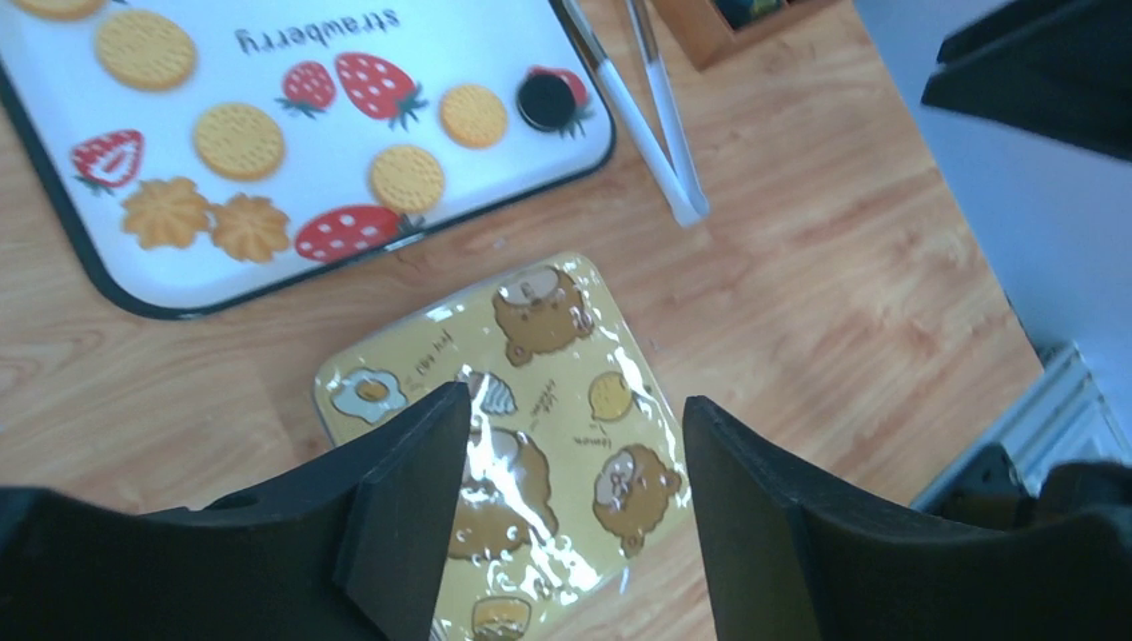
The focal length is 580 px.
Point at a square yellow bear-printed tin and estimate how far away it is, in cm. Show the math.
Location: (576, 494)
Edges: (440, 303), (587, 593)
Apparent size = √((587 - 440)² + (593 - 303)²) = 325 px
Real size ≈ 18.1 cm
Depth = focal length × real size / apparent size = 580 × 18.1 / 325 = 32.3 cm
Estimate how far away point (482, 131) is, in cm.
41.2
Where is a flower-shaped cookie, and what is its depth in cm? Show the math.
Location: (248, 234)
Edges: (249, 196), (249, 259)
Apparent size = 259 - 196 = 63 px
Real size ≈ 3.9 cm
Depth = focal length × real size / apparent size = 580 × 3.9 / 63 = 35.9 cm
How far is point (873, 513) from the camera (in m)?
0.07
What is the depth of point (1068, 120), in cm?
21.2
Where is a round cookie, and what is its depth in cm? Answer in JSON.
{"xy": [238, 134], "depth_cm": 34.7}
